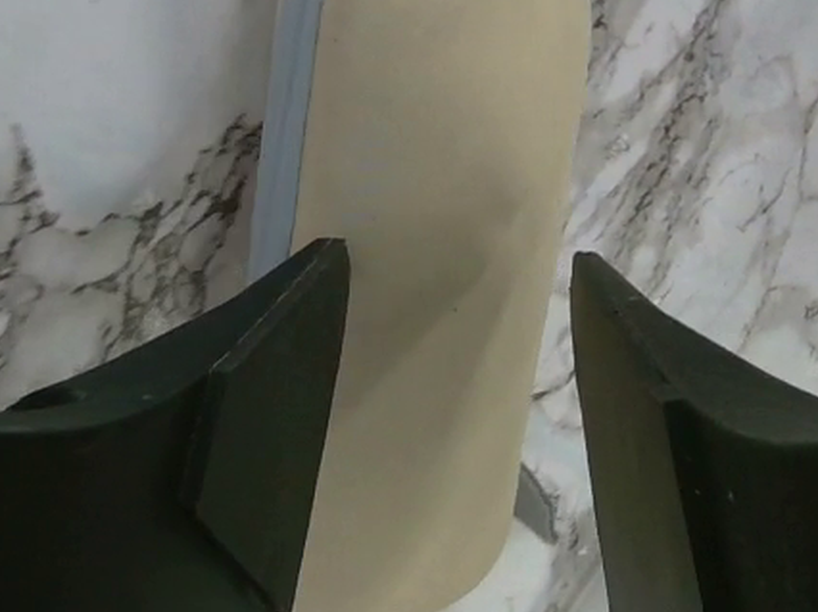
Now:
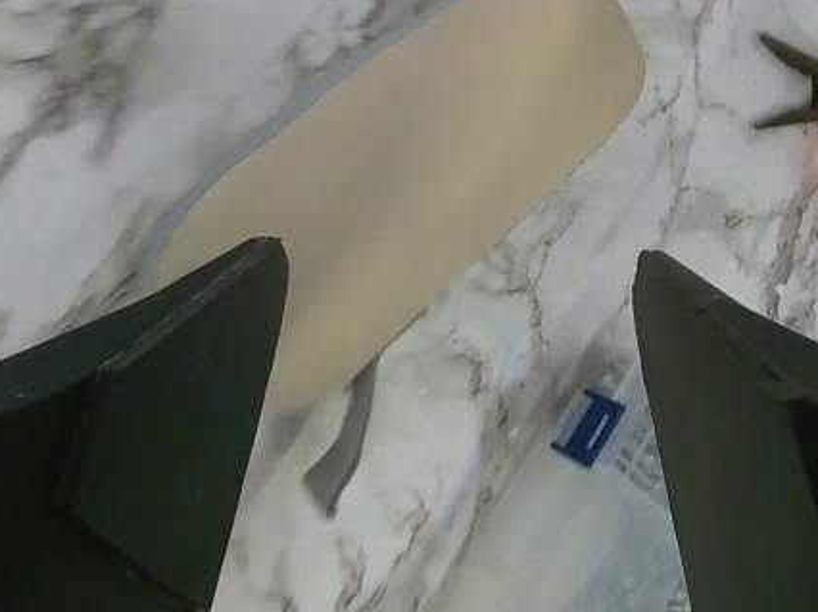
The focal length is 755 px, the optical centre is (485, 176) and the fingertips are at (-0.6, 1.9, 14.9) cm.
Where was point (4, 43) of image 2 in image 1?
[63, 269]
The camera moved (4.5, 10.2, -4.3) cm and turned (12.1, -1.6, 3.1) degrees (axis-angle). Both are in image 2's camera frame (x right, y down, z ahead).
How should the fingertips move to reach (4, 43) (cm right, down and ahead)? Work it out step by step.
In image 1: (63, 269)
Lens distortion: small
Without the rotation = (63, 269) rotated by (-12.1, 1.6, -3.1) degrees = (79, 459)
Shift in y = 459 - 43 = 416 px
Pixels from centre = 459 - 176 = 283 px
Depth = (focal length * move down - pixels from centre * move ahead) / shift = (755 * 10.2 - 283 * (-4.3)) / 416 = (7701 - (-1216.9)) / 416 = 8917.9 / 416 = 21.4 cm
Right of the camera ~ -13.8 cm
Down from the camera ~ -3.8 cm
Offset = (right, down, depth) - fingertips = (-13.8, -3.8, 21.4) - (-0.6, 1.9, 14.9) = (-13.2, -5.7, 6.5) cm
Between the fingers? no
